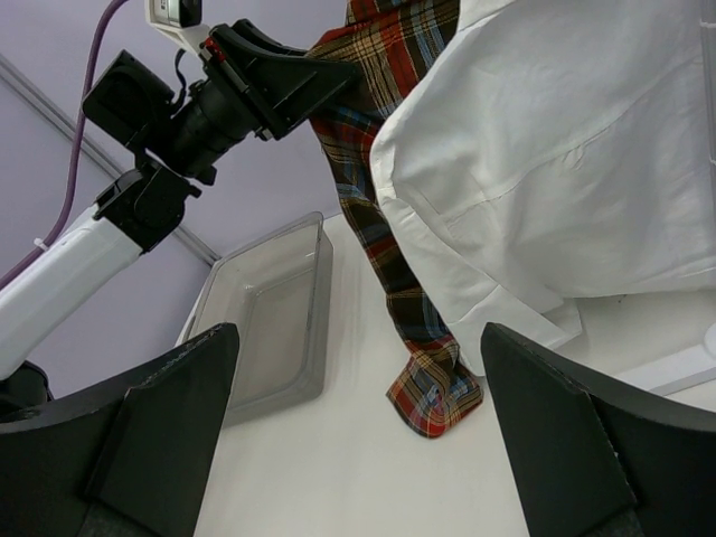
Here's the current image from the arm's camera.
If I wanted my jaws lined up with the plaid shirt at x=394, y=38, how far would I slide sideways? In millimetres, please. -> right: 29
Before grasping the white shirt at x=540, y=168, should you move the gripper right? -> Yes.
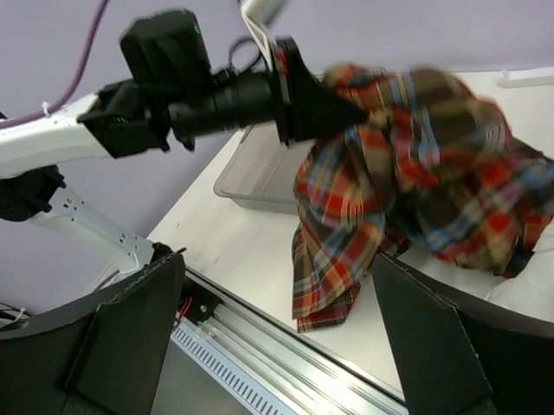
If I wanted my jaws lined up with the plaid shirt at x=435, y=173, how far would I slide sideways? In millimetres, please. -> right: 165
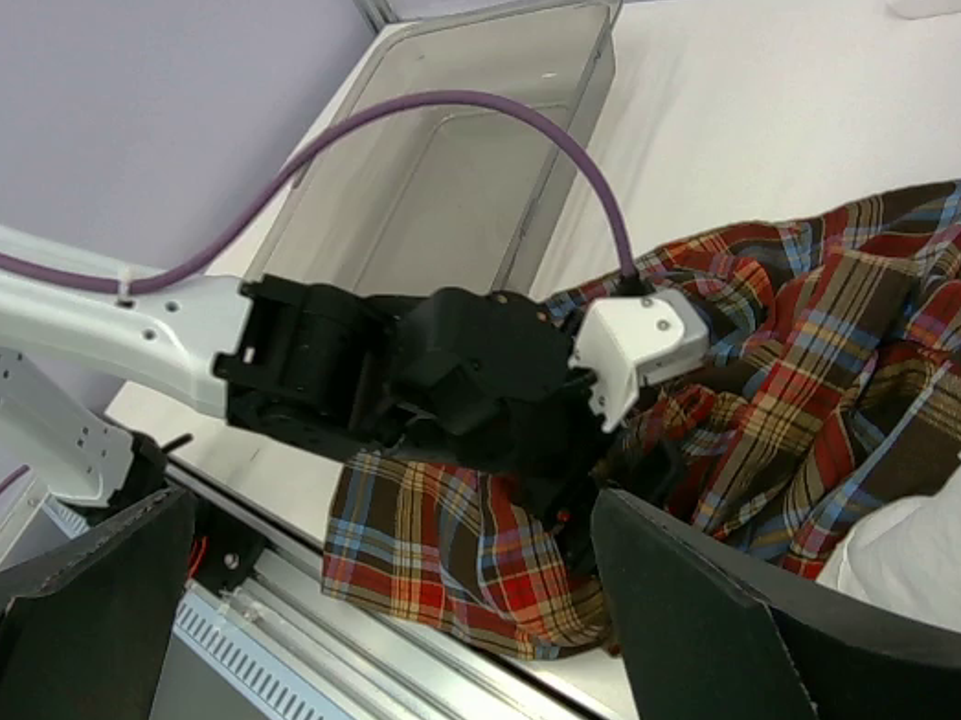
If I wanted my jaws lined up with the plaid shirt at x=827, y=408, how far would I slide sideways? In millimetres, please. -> right: 229
